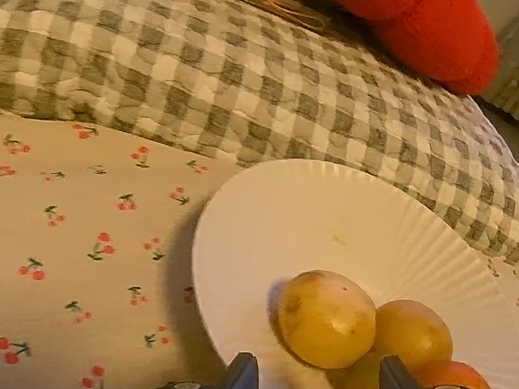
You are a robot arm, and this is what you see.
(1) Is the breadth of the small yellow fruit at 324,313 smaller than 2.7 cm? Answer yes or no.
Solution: no
